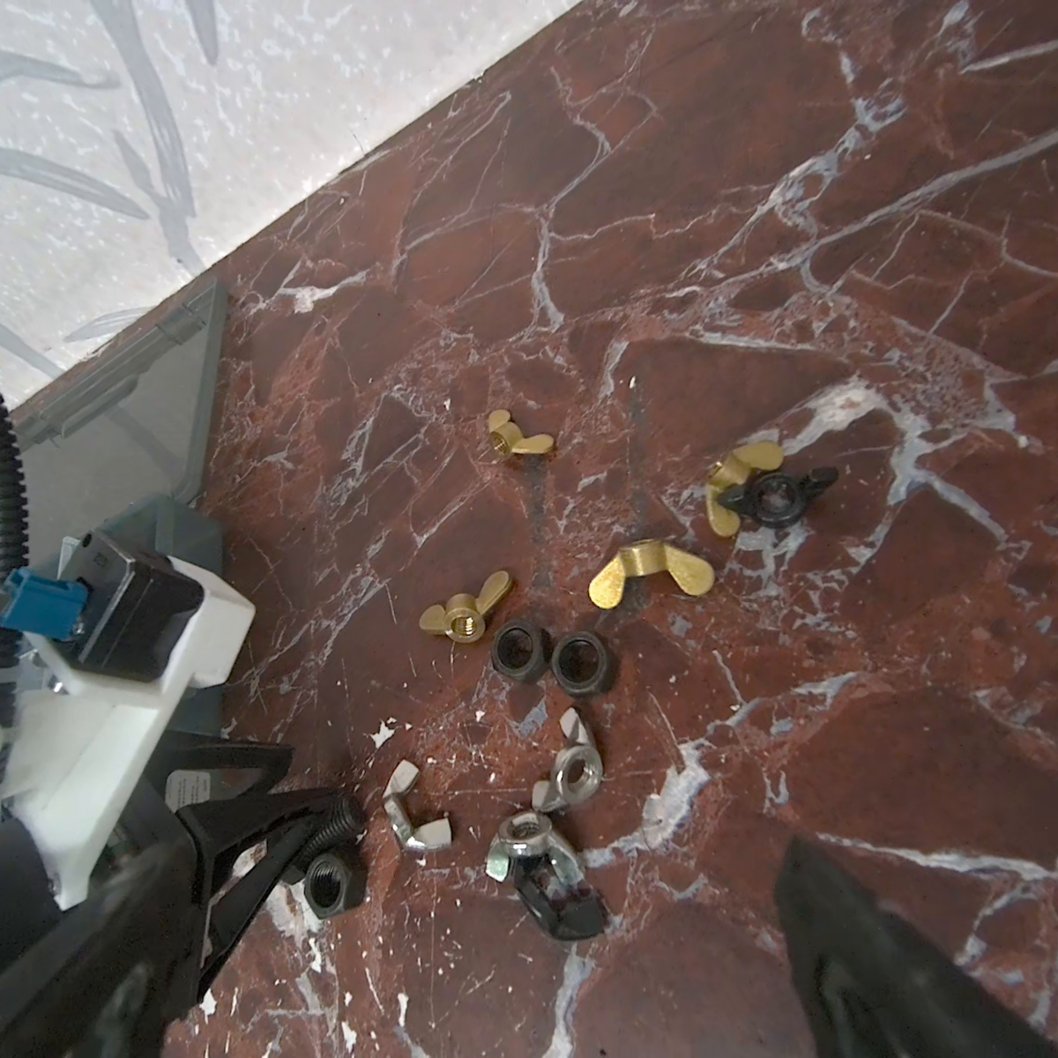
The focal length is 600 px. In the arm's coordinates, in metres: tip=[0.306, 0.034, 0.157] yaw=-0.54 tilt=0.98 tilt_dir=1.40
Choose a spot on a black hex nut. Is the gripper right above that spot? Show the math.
Black hex nut: pixel (333, 880)
Going straight down, the gripper lands at: (666, 841)
Offset right in the image ≈ -0.145 m
Offset up in the image ≈ -0.015 m
Image right, in the arm's axes = (cos(yaw), sin(yaw)) = (cos(-0.54), sin(-0.54)) = (0.858, -0.514)
Image up, in the arm's axes = (-sin(yaw), cos(yaw)) = (0.514, 0.858)
Move = offset right × image right + offset up × image up = -0.145 × (0.858, -0.514) + (-0.015) × (0.514, 0.858) = (-0.132, 0.062) m
New position = tip + move = (0.306, 0.034) + (-0.132, 0.062) = (0.174, 0.096) m
Length of the move = √((-0.132)² + 0.062²) = 0.146 m
Lined up (within 0.02 m)? 0.146 ≥ 0.02, so no
